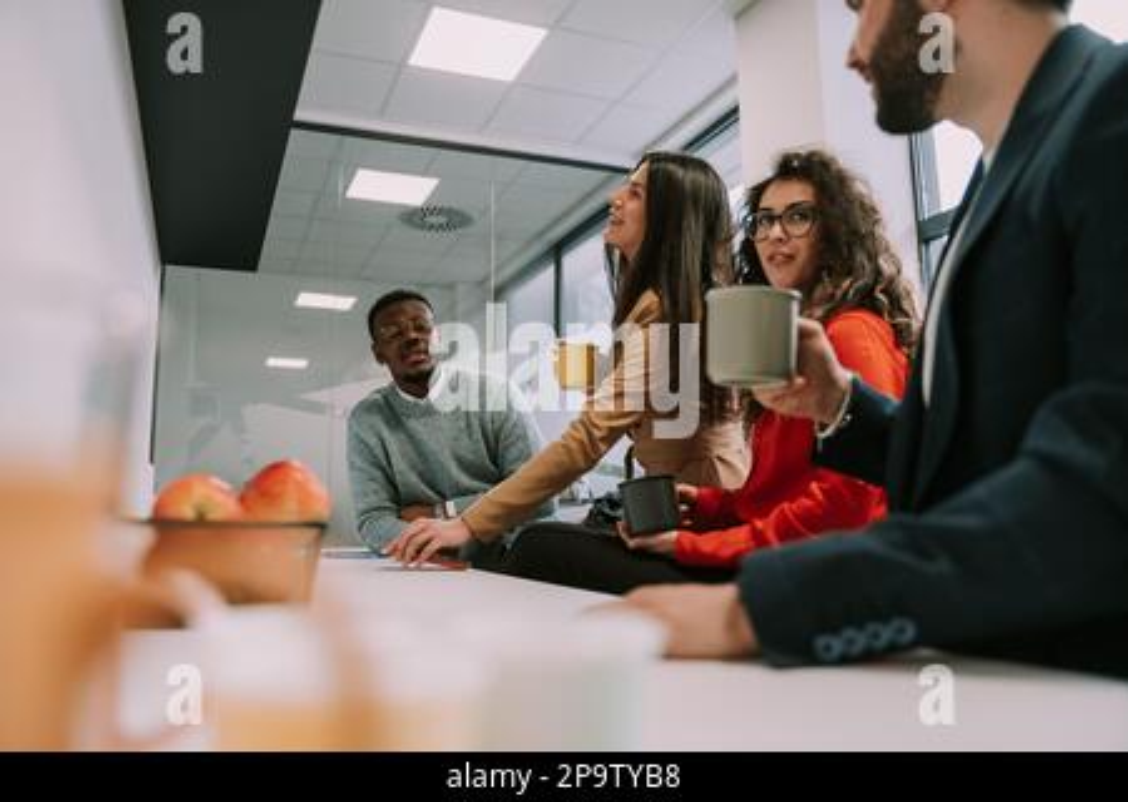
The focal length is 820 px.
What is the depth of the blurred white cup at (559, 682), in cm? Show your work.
Edges: (461, 634), (661, 634)
Real span ≈ 8.8 cm
Span in pixels = 661 - 461 = 200 px
Distance = focal length × real span / span in pixels = 820 × 8.8 / 200 = 36.1 cm
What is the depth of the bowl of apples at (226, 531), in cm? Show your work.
Edges: (146, 522), (327, 522)
Real span ≈ 14.9 cm
Span in pixels = 327 - 146 = 181 px
Distance = focal length × real span / span in pixels = 820 × 14.9 / 181 = 67.5 cm
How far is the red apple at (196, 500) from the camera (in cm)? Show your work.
Edges: (152, 506), (240, 506)
Real span ≈ 7.1 cm
Span in pixels = 240 - 152 = 88 px
Distance = focal length × real span / span in pixels = 820 × 7.1 / 88 = 66.2 cm
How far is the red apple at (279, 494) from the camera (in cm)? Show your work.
Edges: (239, 495), (329, 495)
Real span ≈ 7.8 cm
Span in pixels = 329 - 239 = 90 px
Distance = focal length × real span / span in pixels = 820 × 7.8 / 90 = 71.1 cm
